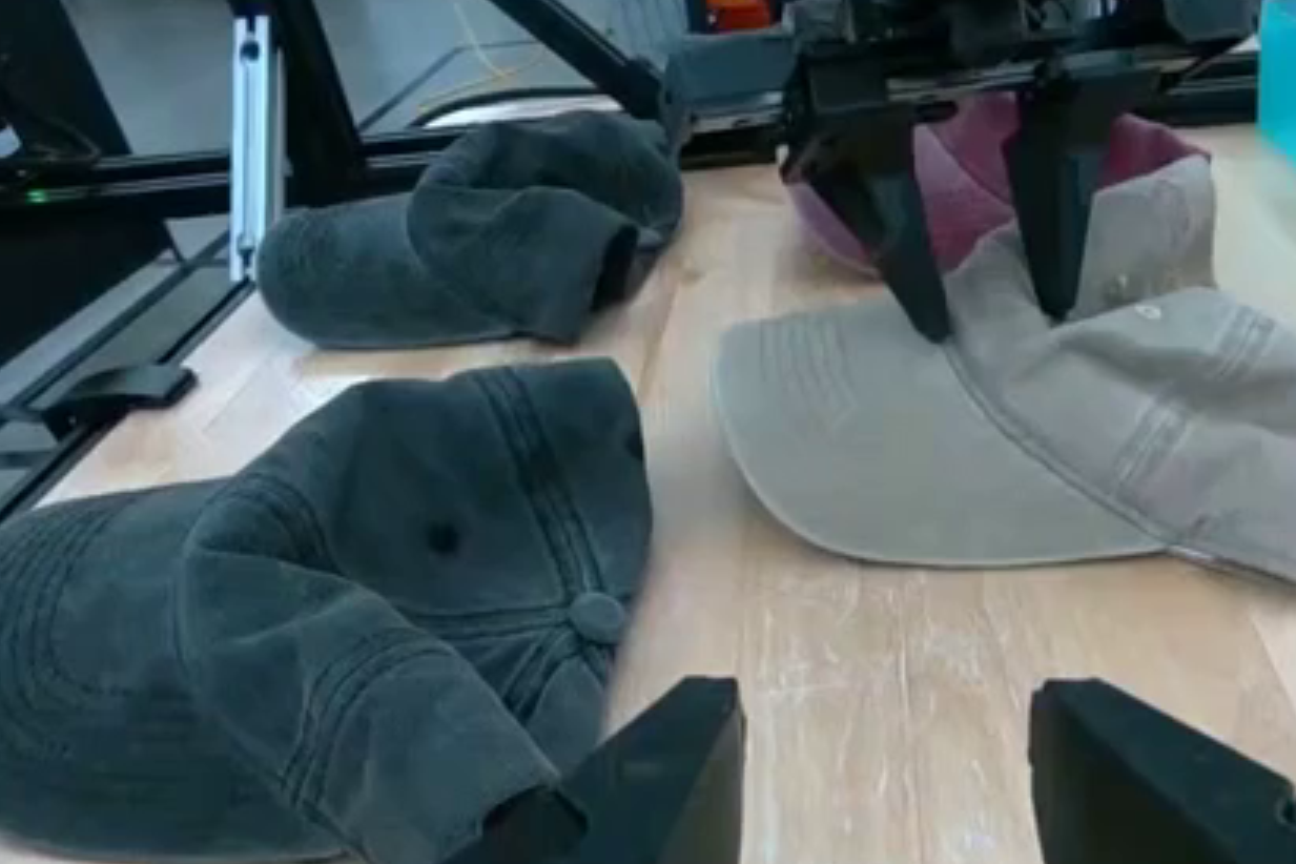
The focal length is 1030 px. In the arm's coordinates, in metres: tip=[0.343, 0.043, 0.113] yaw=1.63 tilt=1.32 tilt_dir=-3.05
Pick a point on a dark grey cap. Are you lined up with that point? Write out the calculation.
Dark grey cap: at (525, 234)
Where the gripper would land if lowered straight down: below the picture
Gap right in the picture ~ -0.135 m
Gap up in the picture ~ 0.363 m
Picture right, in the arm's axes = (cos(yaw), sin(yaw)) = (cos(1.63), sin(1.63)) = (-0.059, 0.998)
Picture up, in the arm's axes = (-sin(yaw), cos(yaw)) = (-0.998, -0.059)
Move = gap right * picture right + gap up * picture up = -0.135 * (-0.059, 0.998) + 0.363 * (-0.998, -0.059) = (-0.354, -0.156) m
Goal = tip + move = (0.343, 0.043) + (-0.354, -0.156) = (-0.011, -0.113) m
Distance to move = sqrt((-0.354)**2 + (-0.156)**2) = 0.387 m
Lined up (within 0.02 m)? 0.387 >= 0.02, so no
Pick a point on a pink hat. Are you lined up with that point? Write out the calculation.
Pink hat: at (960, 162)
Where the gripper would land if lowered straight down: below the picture
Gap right in the picture ~ 0.058 m
Gap up in the picture ~ 0.393 m
Picture right, in the arm's axes = (cos(yaw), sin(yaw)) = (cos(1.63), sin(1.63)) = (-0.059, 0.998)
Picture up, in the arm's axes = (-sin(yaw), cos(yaw)) = (-0.998, -0.059)
Move = gap right * picture right + gap up * picture up = 0.058 * (-0.059, 0.998) + 0.393 * (-0.998, -0.059) = (-0.396, 0.035) m
Goal = tip + move = (0.343, 0.043) + (-0.396, 0.035) = (-0.053, 0.078) m
Distance to move = sqrt((-0.396)**2 + 0.035**2) = 0.398 m
Lined up (within 0.02 m)? 0.398 >= 0.02, so no
